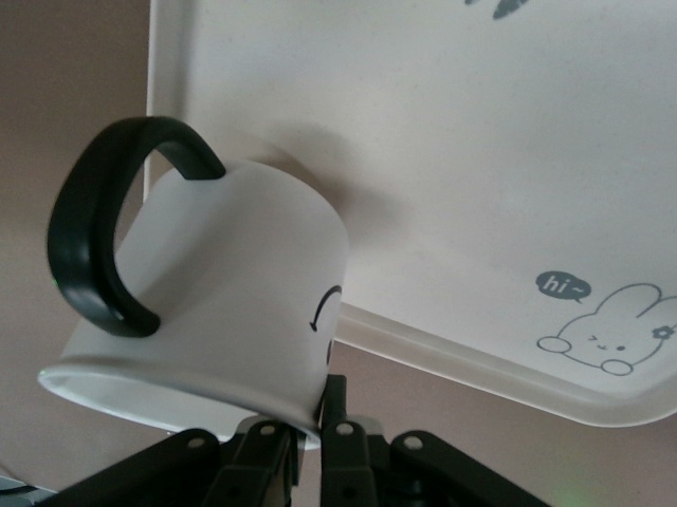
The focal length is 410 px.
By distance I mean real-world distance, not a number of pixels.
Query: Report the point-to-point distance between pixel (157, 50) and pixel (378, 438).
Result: 156mm
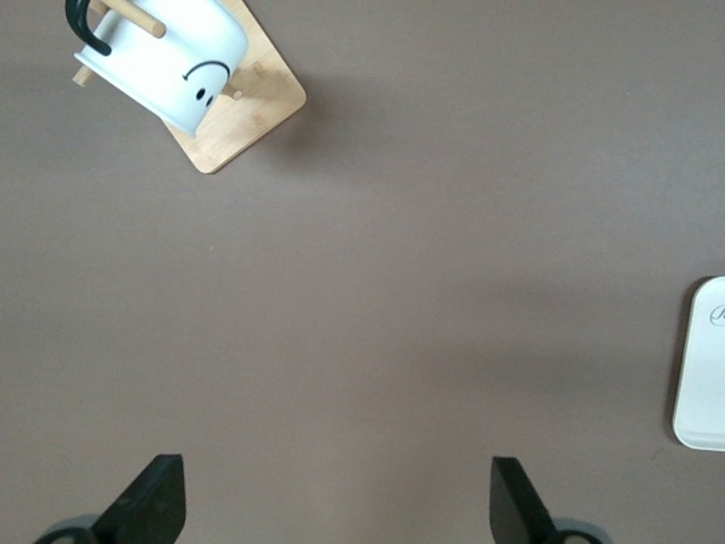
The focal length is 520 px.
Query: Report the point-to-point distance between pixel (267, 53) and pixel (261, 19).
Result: 41mm
